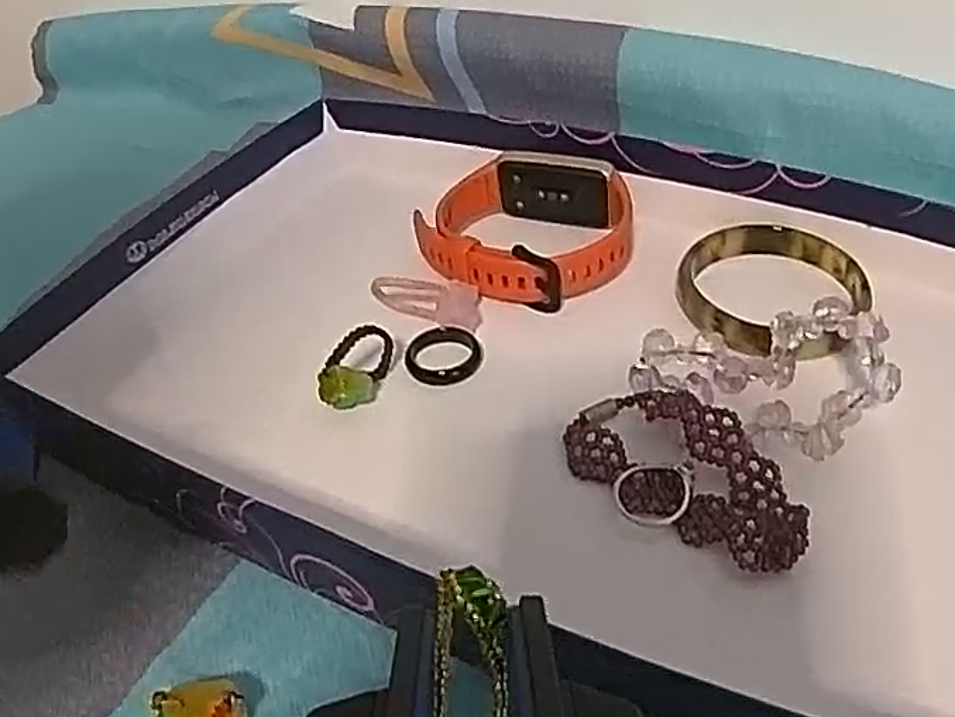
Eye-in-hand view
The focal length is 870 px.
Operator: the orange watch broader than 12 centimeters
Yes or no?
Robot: no
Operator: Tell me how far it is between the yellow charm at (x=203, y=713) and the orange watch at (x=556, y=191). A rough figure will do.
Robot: roughly 20 centimeters
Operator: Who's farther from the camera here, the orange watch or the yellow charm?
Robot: the orange watch
